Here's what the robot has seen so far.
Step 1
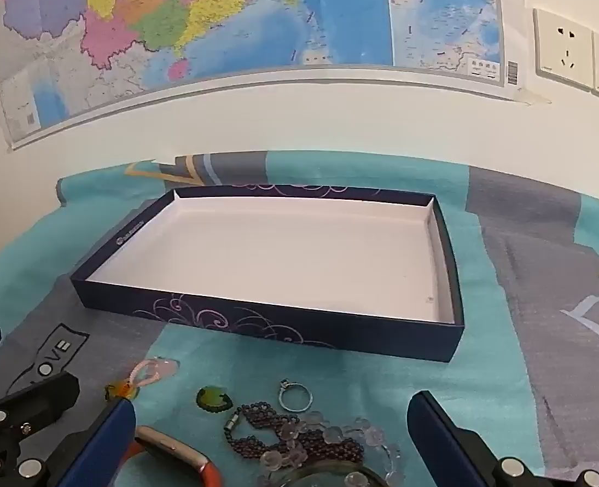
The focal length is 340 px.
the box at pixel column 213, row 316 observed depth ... 21.0 centimetres
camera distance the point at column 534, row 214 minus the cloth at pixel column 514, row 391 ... 19.5 centimetres
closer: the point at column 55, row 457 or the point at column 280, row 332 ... the point at column 55, row 457
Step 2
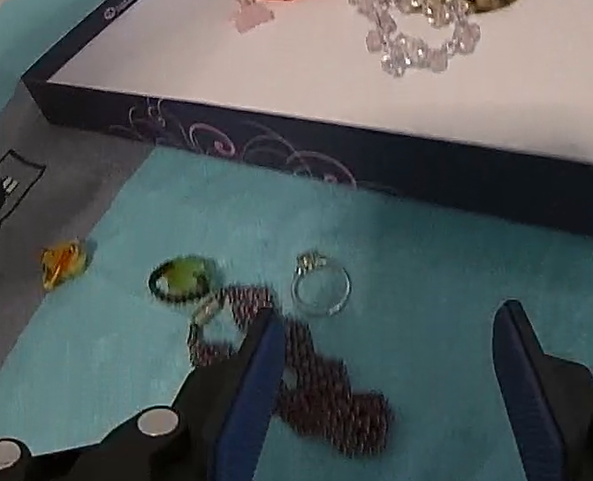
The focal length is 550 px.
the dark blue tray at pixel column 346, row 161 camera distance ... 17.5 centimetres
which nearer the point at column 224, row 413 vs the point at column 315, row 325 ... the point at column 224, row 413
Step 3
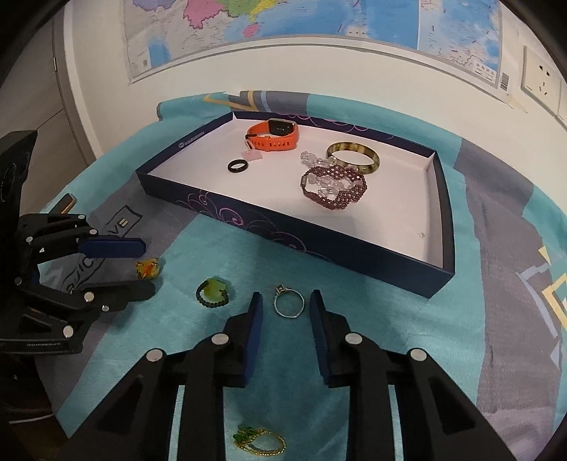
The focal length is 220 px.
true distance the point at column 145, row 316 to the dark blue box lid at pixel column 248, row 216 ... 10.2 centimetres
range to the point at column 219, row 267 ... 14.6 centimetres
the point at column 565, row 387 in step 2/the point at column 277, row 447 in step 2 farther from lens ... the point at column 277, row 447 in step 2
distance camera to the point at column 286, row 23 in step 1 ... 34.8 centimetres
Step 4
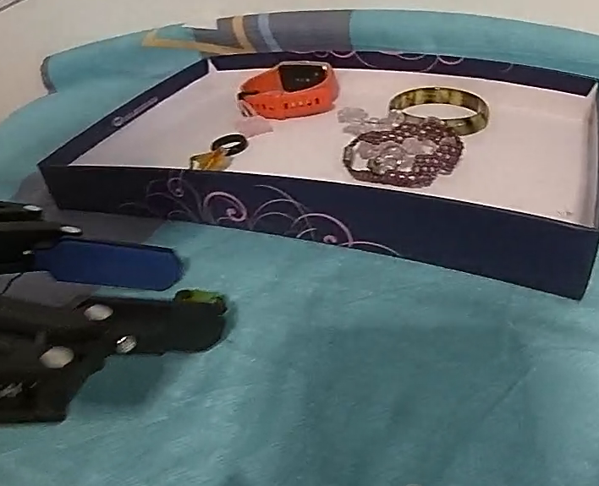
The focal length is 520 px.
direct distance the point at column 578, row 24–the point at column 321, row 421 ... 36.8 centimetres
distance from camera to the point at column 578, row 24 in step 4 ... 34.1 centimetres
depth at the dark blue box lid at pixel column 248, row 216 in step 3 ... 14.9 centimetres
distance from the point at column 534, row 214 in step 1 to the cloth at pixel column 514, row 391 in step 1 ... 28.9 centimetres
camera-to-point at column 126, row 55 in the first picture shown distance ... 40.4 centimetres
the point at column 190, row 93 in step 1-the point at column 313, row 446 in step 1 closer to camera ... the point at column 313, row 446 in step 1
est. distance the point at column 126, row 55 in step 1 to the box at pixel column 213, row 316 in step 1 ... 44.0 centimetres
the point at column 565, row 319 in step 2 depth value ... 13.5 centimetres
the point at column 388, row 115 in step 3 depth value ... 25.7 centimetres
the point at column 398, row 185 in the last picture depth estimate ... 24.8 centimetres
